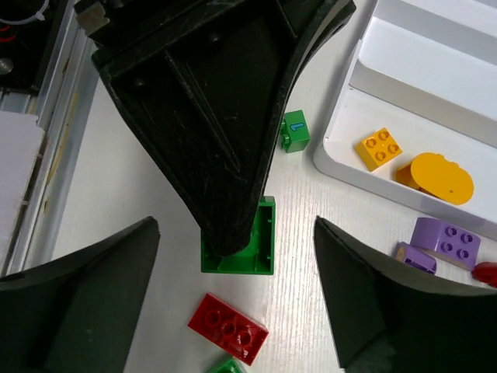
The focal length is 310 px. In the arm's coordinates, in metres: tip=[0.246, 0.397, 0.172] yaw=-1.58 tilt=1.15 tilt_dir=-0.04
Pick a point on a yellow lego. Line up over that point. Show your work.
Yellow lego: pixel (378, 148)
Where the gripper would land: (235, 224)
Gap right in the image ≈ 0.145 m
Gap up in the image ≈ 0.099 m
Image right, in the arm's axes = (cos(yaw), sin(yaw)) = (cos(-1.58), sin(-1.58)) = (-0.009, -1.000)
Image up, in the arm's axes = (-sin(yaw), cos(yaw)) = (1.000, -0.009)
Move = gap right × image right + gap up × image up = 0.145 × (-0.009, -1.000) + 0.099 × (1.000, -0.009) = (0.098, -0.146) m
Target = tip + move = (0.246, 0.397) + (0.098, -0.146) = (0.344, 0.251) m
Distance to move = √(0.098² + (-0.146)²) = 0.176 m
Lined up to begin with (within 0.02 m)? 0.176 ≥ 0.02, so no
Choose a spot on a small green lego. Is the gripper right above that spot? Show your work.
Small green lego: pixel (293, 131)
Where the gripper would land: (235, 224)
Gap right in the image ≈ 0.058 m
Gap up in the image ≈ 0.110 m
Image right, in the arm's axes = (cos(yaw), sin(yaw)) = (cos(-1.58), sin(-1.58)) = (-0.009, -1.000)
Image up, in the arm's axes = (-sin(yaw), cos(yaw)) = (1.000, -0.009)
Move = gap right × image right + gap up × image up = 0.058 × (-0.009, -1.000) + 0.110 × (1.000, -0.009) = (0.109, -0.059) m
Target = tip + move = (0.246, 0.397) + (0.109, -0.059) = (0.355, 0.338) m
Distance to move = √(0.109² + (-0.059)²) = 0.124 m
Lined up (within 0.02 m)? 0.124 ≥ 0.02, so no
